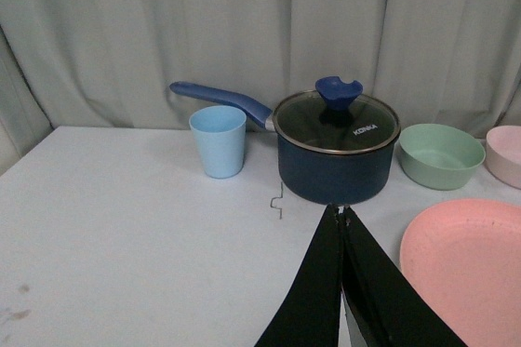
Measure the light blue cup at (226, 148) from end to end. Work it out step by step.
Actual size ≈ 10.4 cm
Edge pixels: (213, 106), (235, 174)
Size in pixels = sqrt((235 - 213)^2 + (174 - 106)^2) = 71 px
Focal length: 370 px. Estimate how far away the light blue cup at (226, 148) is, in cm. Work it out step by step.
Depth = focal length * actual size / size in pixels = 370 * 10.4 / 71 = 54.2 cm
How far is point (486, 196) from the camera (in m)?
0.516
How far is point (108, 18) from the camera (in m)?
0.504
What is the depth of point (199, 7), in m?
0.500
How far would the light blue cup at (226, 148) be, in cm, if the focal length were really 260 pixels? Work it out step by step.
Depth = focal length * actual size / size in pixels = 260 * 10.4 / 71 = 38.1 cm
